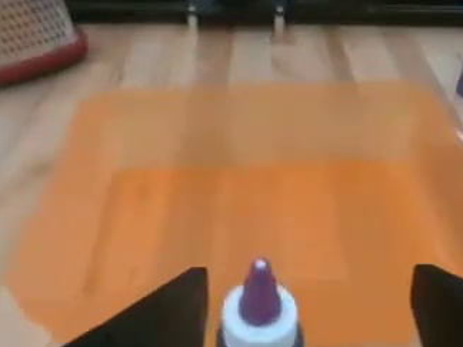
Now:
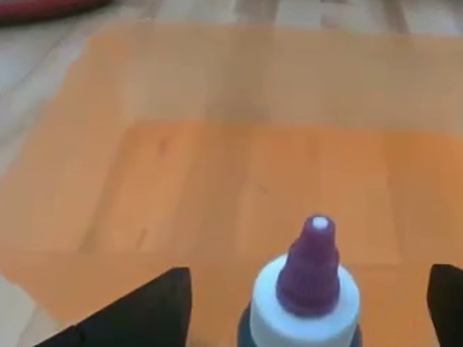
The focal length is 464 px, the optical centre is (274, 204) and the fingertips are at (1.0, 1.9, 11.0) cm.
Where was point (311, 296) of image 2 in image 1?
[261, 313]
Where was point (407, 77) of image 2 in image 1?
[346, 117]
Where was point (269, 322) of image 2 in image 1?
[235, 332]
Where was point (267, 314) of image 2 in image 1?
[233, 327]
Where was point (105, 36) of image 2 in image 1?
[89, 104]
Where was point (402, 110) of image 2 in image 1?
[344, 143]
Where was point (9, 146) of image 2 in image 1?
[9, 203]
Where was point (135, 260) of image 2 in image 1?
[130, 293]
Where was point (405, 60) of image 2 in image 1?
[342, 104]
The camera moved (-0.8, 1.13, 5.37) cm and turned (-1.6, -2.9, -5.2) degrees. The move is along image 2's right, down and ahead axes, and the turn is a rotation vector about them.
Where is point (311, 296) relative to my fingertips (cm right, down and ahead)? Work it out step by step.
In image 1: (261, 313)
Lens distortion: small
Without the rotation = (261, 313) rotated by (1.6, 2.9, 5.2) degrees = (275, 299)
Shift in x = 275 - 311 = -36 px
Pixels from centre = 275 - 274 = 1 px
Depth = (focal length * move right - pixels from centre * move ahead) / shift = (464 * (-0.8) - 1 * 5.37) / (-36) = (-371.2 - 5.37) / (-36) = -376.57 / (-36) = 10.5 cm
Right of the camera = (x - centre x) * depth / focal length = (311 - 274) * 10.5 / 464 = 0.8 cm
Down from the camera = (y - centre y) * depth / focal length = (296 - 204) * 10.5 / 464 = 2.1 cm
From the fingertips = (right, down, depth) - fingertips = (0.8, 2.1, 10.5) - (1.0, 1.9, 11.0) = (-0.2, 0.2, -0.5) cm
If I closed now, would that point be between the fingertips? yes
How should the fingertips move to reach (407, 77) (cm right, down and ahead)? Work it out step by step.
In image 1: (346, 117)
Lens distortion: small
Without the rotation = (346, 117) rotated by (1.6, 2.9, 5.2) degrees = (379, 111)
Shift in y = 111 - 77 = 34 px
Pixels from centre = 111 - 204 = -93 px
Depth = (focal length * move down - pixels from centre * move ahead) / shift = (464 * 1.13 - (-93) * 5.37) / 34 = (524.32 - (-499.41)) / 34 = 1023.73 / 34 = 30.1 cm
Right of the camera = (x - centre x) * depth / focal length = (407 - 274) * 30.1 / 464 = 8.6 cm
Down from the camera = (y - centre y) * depth / focal length = (77 - 204) * 30.1 / 464 = -8.2 cm
From the fingertips = (right, down, depth) - fingertips = (8.6, -8.2, 30.1) - (1.0, 1.9, 11.0) = (7.6, -10.1, 19.1) cm
If I closed now, would that point be between the fingertips? no
